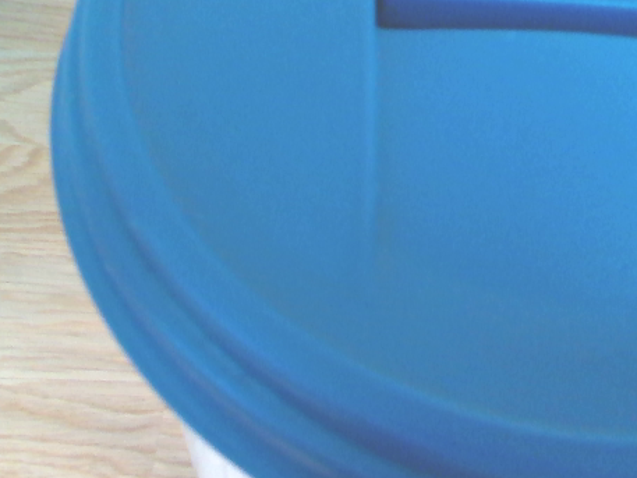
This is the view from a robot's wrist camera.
Q: what is distance of the surface at (39, 167) to the camera
Options: 309 mm | 757 mm | 197 mm | 484 mm
A: 309 mm
Q: Tell me how far into the scene the surface at (29, 265) sits, measured from the camera.
Options: 164 mm | 292 mm
A: 292 mm
Q: how far away is the surface at (78, 371) from the camera in this shot
Options: 84 mm | 276 mm | 152 mm
A: 276 mm
Q: How much distance separates the camera from the surface at (42, 254)?
Options: 538 mm | 294 mm | 1800 mm | 984 mm
A: 294 mm
Q: Would you say the surface at (36, 329) sits under 650 mm away from the camera?
Options: Yes | No
A: Yes
Q: does the camera sit more than 460 mm from the surface at (18, 422)
Options: No | Yes
A: No
Q: Judging from the image, how far is the surface at (29, 265) from the surface at (42, 254), in mm?
A: 6 mm
